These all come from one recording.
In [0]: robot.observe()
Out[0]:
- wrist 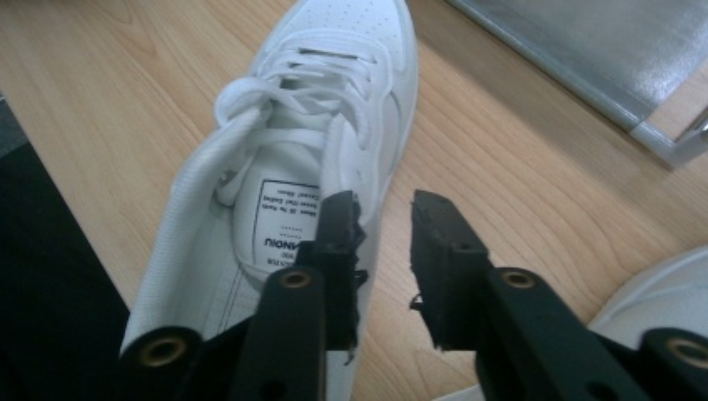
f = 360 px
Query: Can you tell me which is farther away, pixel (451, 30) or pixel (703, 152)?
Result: Pixel (451, 30)
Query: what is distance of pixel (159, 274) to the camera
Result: About 0.116 metres
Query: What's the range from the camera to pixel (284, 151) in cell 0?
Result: About 0.151 metres
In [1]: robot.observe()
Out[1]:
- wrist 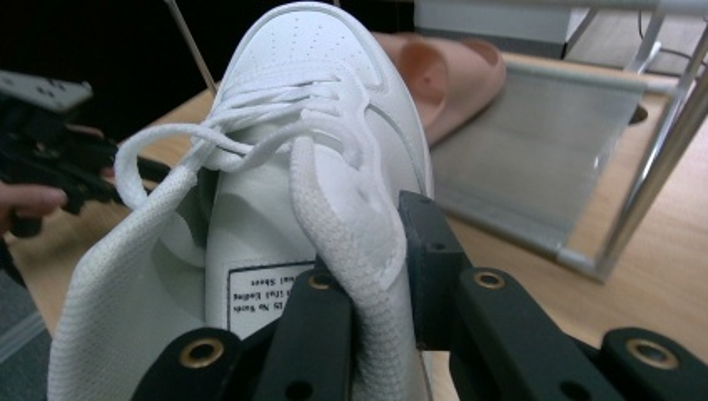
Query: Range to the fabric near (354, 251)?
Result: About 0.073 metres
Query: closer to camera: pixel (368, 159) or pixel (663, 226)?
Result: Pixel (368, 159)
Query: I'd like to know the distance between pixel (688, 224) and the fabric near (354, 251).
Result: About 0.334 metres
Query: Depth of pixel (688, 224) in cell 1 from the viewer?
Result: About 0.281 metres
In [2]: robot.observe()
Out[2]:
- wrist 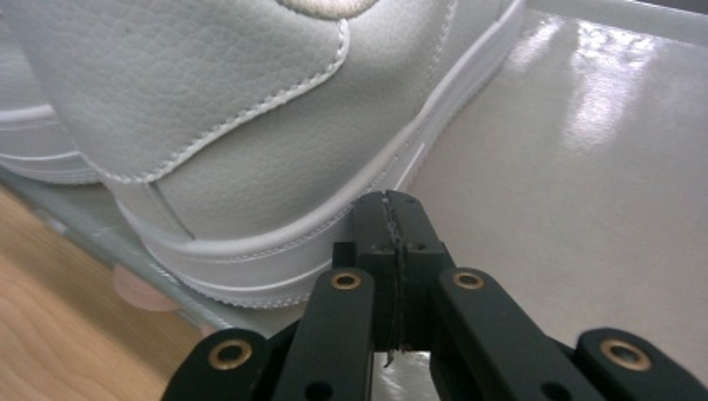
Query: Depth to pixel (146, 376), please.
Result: About 0.278 metres
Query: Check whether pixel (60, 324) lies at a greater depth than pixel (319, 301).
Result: Yes
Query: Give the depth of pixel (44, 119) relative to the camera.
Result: About 0.119 metres
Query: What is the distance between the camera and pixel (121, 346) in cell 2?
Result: About 0.291 metres
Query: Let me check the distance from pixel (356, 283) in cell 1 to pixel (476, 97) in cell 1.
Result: About 0.380 metres
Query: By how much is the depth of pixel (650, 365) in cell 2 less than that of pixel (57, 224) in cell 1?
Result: 0.377 metres
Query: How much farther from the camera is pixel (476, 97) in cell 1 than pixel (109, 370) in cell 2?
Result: 0.119 metres
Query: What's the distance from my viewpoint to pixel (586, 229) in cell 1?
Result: About 0.292 metres
